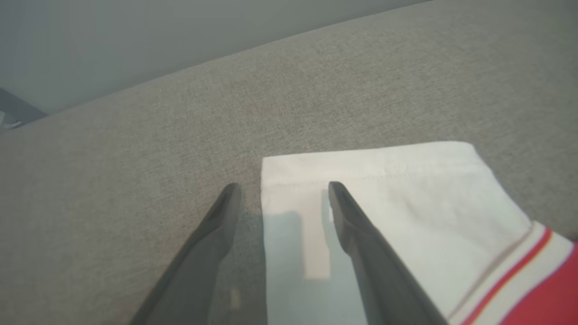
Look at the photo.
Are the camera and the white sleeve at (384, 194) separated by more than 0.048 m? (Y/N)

Y

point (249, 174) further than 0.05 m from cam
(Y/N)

Y

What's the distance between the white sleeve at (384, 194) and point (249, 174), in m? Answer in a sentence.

The white sleeve at (384, 194) and point (249, 174) sit about 0.072 m from each other.

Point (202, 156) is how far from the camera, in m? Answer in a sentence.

Point (202, 156) sits 0.118 m from the camera.

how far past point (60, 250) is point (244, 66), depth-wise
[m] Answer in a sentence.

Compared with point (60, 250), point (244, 66) is farther from the lens by 0.046 m.

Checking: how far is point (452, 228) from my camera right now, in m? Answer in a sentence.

From the viewpoint of this photo, point (452, 228) is 0.109 m away.

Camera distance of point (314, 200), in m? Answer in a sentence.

Looking through the camera, point (314, 200) is about 0.114 m away.

